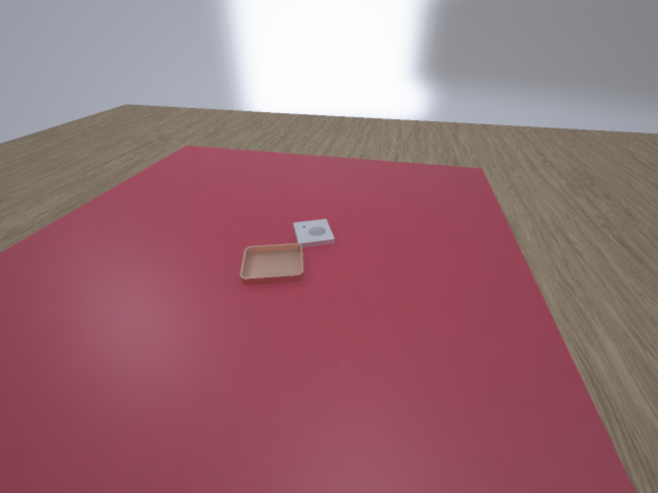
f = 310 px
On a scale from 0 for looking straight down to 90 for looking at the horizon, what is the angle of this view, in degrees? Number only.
53

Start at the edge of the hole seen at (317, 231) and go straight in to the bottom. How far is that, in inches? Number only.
0.3

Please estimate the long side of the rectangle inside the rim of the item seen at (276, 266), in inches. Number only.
3.1

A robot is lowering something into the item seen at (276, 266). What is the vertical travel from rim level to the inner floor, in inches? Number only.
0.4

